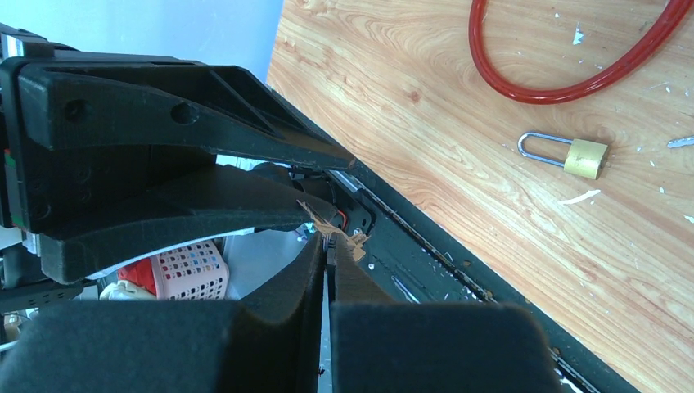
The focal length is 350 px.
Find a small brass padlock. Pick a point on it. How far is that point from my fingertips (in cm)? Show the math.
Where the fingertips would meet: pixel (329, 240), depth ≈ 14.9 cm
Small brass padlock: pixel (582, 164), depth ≈ 29.1 cm
Ahead = object depth − fingertip depth = 29.1 − 14.9 = 14.2 cm
Right of the fingertips ≈ 20.5 cm
Down from the fingertips ≈ -4.5 cm
Distance = √(ahead² + right² + down²) = √(14.2² + 20.5² + (-4.5)²) = 25.3 cm
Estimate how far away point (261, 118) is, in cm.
16.2
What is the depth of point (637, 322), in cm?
28.4
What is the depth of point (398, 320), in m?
0.033
